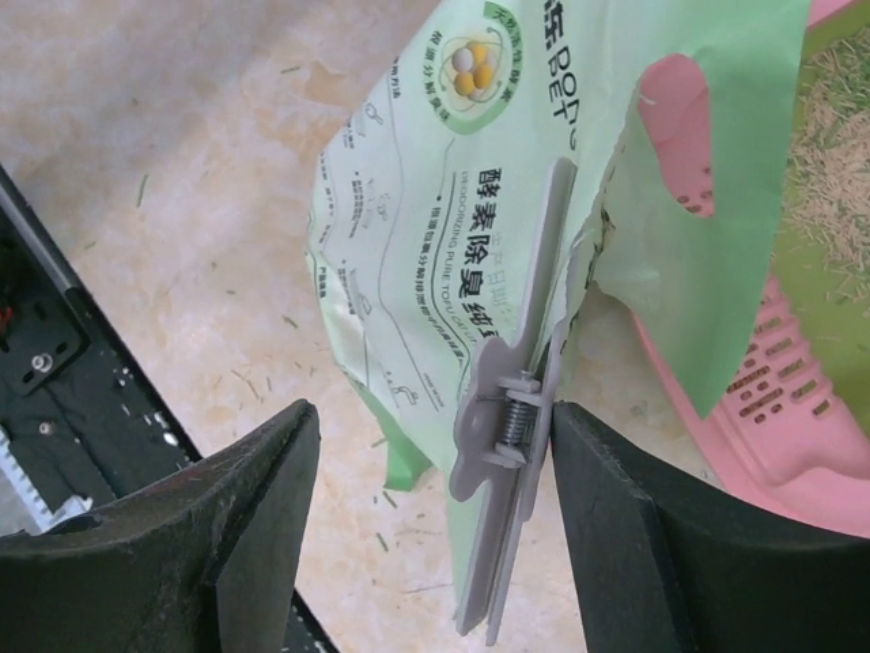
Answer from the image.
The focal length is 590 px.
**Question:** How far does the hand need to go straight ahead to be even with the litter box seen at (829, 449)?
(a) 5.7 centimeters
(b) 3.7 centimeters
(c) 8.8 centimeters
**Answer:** a

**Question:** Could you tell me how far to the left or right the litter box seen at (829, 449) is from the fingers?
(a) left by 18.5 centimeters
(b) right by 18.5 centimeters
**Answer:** b

